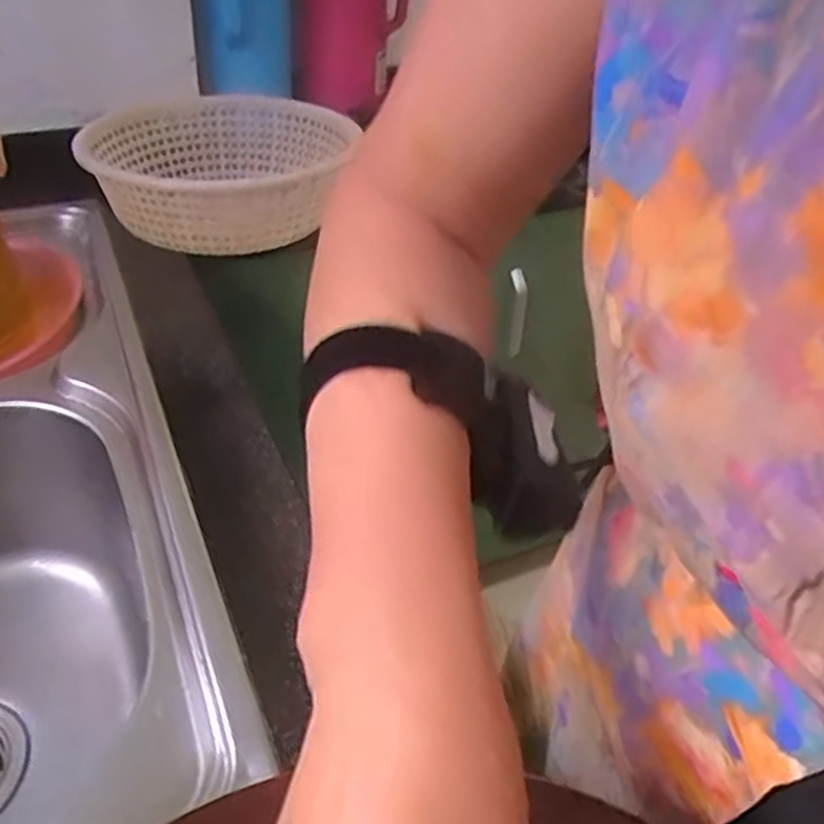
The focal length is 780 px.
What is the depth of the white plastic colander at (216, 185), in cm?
82.4
